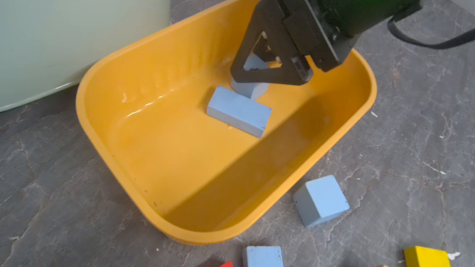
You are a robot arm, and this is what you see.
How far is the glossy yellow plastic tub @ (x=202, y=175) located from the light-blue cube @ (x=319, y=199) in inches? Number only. 4.0
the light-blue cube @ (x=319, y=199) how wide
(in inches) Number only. 1.6
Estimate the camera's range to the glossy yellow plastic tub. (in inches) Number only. 10.0
